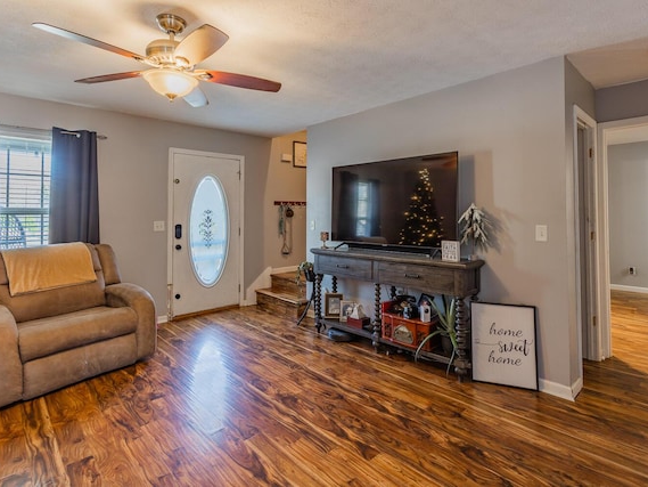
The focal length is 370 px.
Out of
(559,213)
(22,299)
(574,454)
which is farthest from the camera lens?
(22,299)

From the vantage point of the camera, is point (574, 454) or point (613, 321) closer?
point (574, 454)

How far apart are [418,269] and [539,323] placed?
94 cm

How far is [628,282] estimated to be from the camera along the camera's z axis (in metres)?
5.72

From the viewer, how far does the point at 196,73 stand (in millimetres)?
2147

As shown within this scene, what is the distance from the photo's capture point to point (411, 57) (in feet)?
8.42

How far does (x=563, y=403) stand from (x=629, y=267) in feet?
15.2

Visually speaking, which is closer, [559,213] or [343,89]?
[559,213]

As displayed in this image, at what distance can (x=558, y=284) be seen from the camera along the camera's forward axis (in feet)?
8.27

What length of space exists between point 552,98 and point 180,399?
10.9 feet

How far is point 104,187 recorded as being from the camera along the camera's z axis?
12.9 ft

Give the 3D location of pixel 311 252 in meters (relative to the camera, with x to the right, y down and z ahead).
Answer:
(-0.14, 0.10, 4.21)

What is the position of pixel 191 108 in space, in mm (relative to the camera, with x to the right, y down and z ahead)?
(-1368, -1395, 3820)

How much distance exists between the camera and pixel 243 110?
3819mm

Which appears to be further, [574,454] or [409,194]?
[409,194]

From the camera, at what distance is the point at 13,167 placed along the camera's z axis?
11.3 feet

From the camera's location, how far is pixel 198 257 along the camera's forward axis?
4.66m

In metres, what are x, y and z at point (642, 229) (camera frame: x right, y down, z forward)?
(4.91, -0.21, 5.52)

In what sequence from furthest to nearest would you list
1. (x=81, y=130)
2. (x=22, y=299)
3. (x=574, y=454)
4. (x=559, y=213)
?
(x=81, y=130) > (x=22, y=299) > (x=559, y=213) > (x=574, y=454)

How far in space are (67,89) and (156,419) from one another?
291 centimetres

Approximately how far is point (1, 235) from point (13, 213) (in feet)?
0.71

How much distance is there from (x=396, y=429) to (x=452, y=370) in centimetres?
100

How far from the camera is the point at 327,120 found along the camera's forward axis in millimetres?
4211
